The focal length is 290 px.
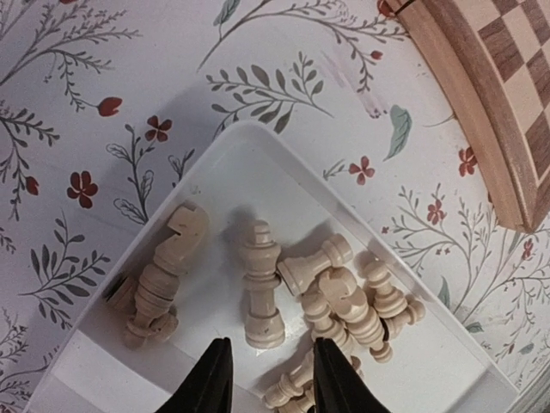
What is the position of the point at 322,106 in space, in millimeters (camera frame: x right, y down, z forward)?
(22, -42, 124)

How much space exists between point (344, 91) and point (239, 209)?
0.232 feet

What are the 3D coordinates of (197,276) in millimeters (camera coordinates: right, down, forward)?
(-33, 33, 124)

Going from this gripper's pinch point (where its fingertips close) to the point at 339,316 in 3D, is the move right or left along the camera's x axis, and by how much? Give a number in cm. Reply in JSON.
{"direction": "right", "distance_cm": 3.0}

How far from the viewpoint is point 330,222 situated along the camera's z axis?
0.130 metres

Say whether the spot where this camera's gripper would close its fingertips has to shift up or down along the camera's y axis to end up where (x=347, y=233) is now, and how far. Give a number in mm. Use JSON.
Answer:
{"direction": "up", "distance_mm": 37}

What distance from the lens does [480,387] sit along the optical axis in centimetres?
16.8

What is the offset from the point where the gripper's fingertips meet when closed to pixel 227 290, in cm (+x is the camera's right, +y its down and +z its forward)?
(-2.1, -1.2, 3.3)

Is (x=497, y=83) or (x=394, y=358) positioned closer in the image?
(x=497, y=83)

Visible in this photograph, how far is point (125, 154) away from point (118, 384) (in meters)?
0.124

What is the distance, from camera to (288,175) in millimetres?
125

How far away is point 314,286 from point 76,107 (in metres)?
0.137

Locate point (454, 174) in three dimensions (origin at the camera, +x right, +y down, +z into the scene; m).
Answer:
(0.098, -0.015, 0.137)

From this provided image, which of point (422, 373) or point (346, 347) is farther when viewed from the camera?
point (422, 373)

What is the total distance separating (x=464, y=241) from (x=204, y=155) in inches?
5.79

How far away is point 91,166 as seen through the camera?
0.114 metres

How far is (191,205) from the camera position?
0.391 ft

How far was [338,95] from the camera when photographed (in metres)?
0.124

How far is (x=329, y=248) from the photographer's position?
0.121m

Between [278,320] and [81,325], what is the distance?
0.270 feet

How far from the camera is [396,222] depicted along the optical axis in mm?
136

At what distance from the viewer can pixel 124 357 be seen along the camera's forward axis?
0.315 ft

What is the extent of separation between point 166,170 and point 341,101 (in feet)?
0.272

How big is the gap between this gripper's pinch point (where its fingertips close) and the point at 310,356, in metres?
0.046
